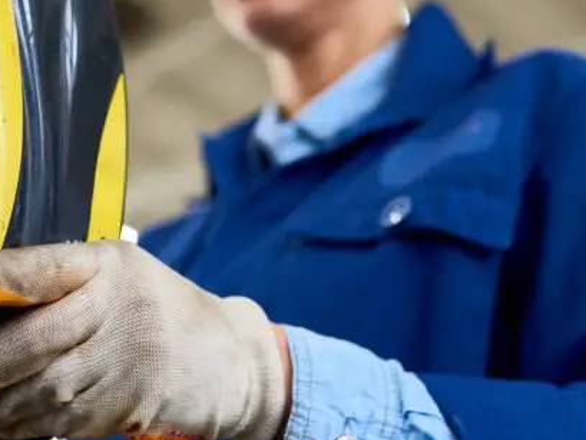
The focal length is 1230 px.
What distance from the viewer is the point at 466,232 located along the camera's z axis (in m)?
0.80

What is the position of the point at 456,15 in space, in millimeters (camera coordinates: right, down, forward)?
(614, -778, 4768)

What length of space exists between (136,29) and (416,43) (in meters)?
4.10

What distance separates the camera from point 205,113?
565 cm

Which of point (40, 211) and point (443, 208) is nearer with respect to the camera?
point (40, 211)

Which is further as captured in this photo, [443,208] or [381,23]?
[381,23]

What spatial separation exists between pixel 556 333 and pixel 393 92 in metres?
0.27

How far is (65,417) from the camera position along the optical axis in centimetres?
57

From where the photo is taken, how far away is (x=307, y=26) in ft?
3.49

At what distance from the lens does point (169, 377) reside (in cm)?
57

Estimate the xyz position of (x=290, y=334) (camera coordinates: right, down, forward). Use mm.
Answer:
(-2, 60, 656)

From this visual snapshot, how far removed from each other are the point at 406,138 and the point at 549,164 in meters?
0.12

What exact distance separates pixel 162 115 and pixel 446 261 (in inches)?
194

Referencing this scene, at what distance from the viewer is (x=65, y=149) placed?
0.61 metres

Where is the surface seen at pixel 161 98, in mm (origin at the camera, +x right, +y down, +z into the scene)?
(-591, -548, 5514)

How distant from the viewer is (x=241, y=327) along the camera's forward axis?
627 mm

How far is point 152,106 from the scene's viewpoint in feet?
18.3

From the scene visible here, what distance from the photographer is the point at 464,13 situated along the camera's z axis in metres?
4.93

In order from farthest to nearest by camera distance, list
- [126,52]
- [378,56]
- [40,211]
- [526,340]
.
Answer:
[126,52] > [378,56] > [526,340] > [40,211]

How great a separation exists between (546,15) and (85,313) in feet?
16.1

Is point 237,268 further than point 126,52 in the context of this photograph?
No

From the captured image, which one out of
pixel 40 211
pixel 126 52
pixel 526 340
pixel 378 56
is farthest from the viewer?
pixel 126 52

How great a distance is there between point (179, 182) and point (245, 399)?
5024 millimetres
